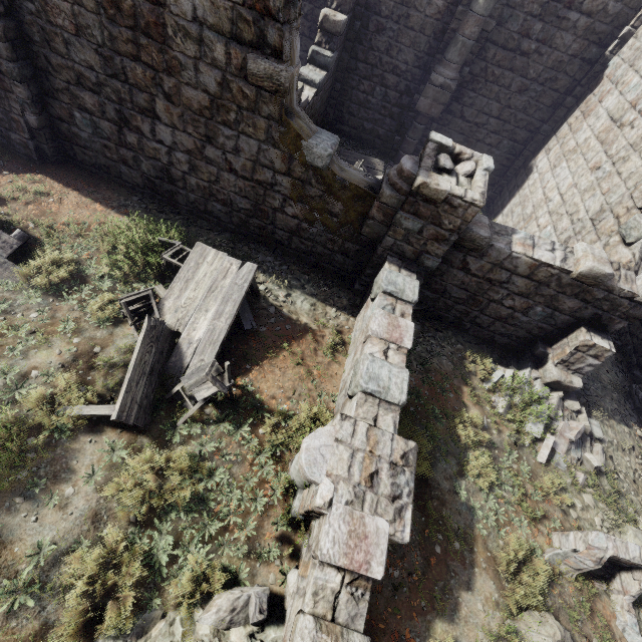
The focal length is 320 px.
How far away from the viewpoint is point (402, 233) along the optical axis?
6.78 m

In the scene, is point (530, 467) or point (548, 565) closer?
point (548, 565)

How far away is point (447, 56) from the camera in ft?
37.3

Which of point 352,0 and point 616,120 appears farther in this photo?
point 352,0

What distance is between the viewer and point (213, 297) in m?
6.22

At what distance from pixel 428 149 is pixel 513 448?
21.6ft

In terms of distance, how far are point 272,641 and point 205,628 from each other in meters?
0.84

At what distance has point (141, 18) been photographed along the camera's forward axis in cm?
542

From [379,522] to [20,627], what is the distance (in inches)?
165

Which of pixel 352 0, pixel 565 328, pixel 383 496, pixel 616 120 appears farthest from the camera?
pixel 352 0

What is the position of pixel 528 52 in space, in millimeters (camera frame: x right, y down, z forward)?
(7199, -9326, 11156)

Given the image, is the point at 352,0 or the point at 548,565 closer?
the point at 548,565

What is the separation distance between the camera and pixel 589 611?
5.57m

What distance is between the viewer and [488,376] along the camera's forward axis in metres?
8.09

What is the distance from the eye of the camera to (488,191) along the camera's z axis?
14.9 m

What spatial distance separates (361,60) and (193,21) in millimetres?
9754

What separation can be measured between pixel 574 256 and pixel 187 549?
8.86 m

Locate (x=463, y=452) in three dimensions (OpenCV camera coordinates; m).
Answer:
(2.87, 2.65, 6.45)

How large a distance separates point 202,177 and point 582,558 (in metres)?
10.6

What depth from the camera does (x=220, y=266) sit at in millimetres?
6461

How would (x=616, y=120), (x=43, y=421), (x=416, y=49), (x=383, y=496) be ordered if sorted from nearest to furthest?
1. (x=383, y=496)
2. (x=43, y=421)
3. (x=616, y=120)
4. (x=416, y=49)

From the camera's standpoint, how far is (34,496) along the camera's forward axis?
4.24m

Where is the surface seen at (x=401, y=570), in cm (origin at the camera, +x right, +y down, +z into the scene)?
(127, 392, 505)
